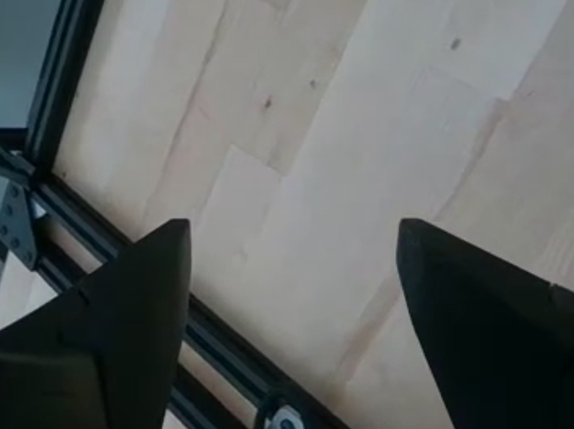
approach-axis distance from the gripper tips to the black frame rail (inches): 13.2
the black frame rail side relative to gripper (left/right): left
